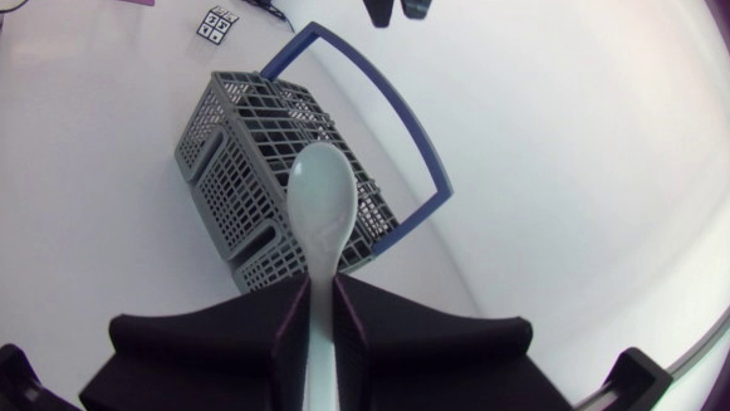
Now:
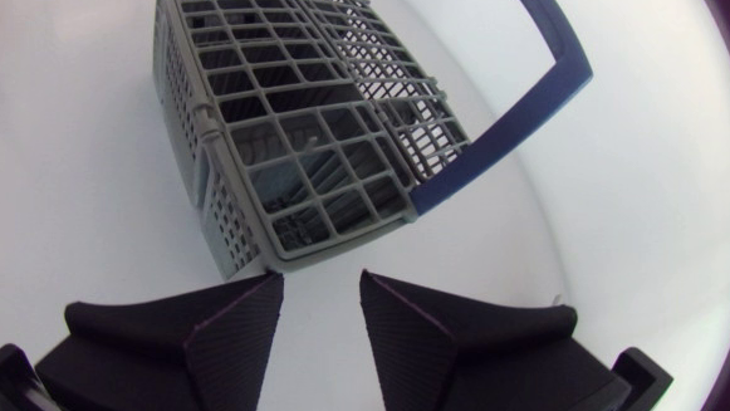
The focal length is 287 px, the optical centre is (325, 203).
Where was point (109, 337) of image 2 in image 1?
on the gripper
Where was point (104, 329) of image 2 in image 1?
on the gripper
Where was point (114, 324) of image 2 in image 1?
on the gripper
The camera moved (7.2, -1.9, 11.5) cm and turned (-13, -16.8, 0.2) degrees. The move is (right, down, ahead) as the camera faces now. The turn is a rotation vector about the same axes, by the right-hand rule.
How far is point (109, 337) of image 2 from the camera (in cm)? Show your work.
Same point in image 1: it moves with the camera, so can't triangulate
Depth ≈ 3.0 cm
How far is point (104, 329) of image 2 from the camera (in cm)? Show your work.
Same point in image 1: it moves with the camera, so can't triangulate
Depth ≈ 3.0 cm
